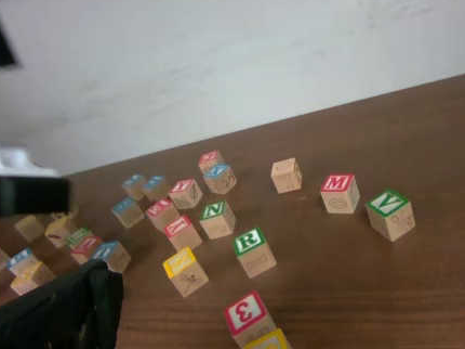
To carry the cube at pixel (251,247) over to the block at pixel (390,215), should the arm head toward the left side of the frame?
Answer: no
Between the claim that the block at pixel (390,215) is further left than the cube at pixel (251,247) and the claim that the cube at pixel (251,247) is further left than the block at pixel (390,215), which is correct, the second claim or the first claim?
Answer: the second claim
